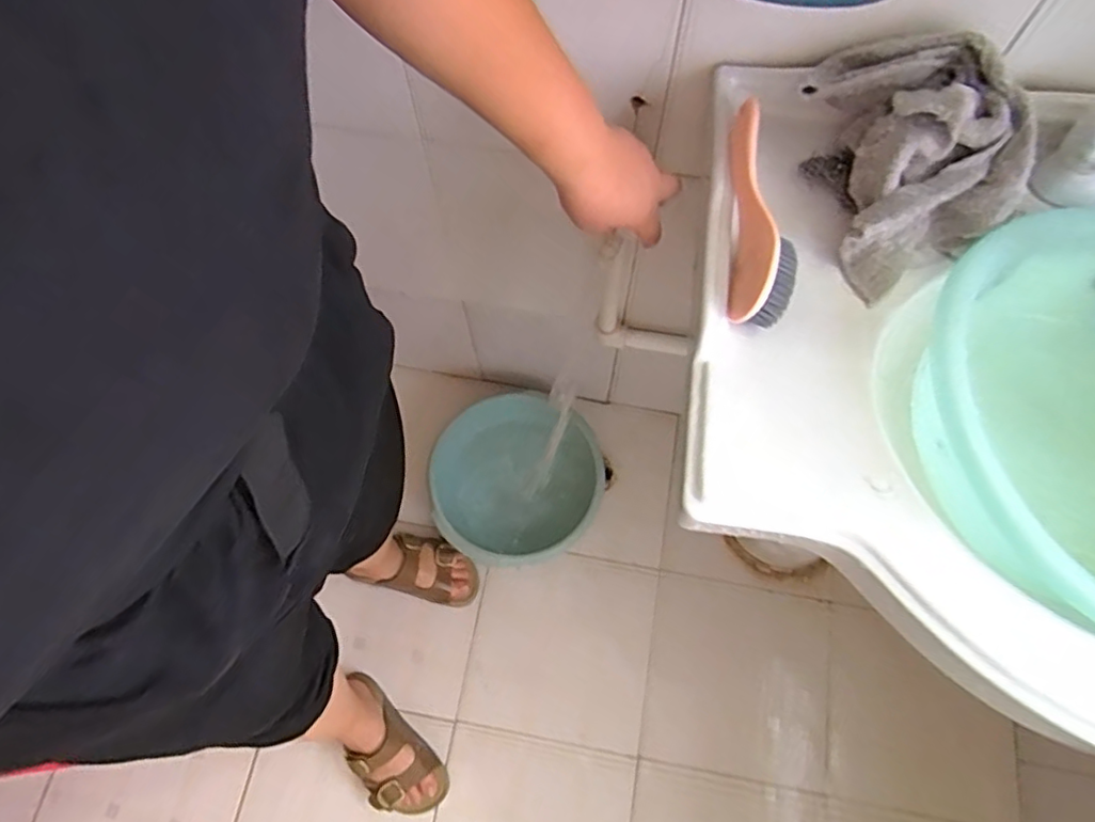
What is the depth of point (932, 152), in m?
0.434
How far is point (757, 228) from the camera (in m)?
0.465
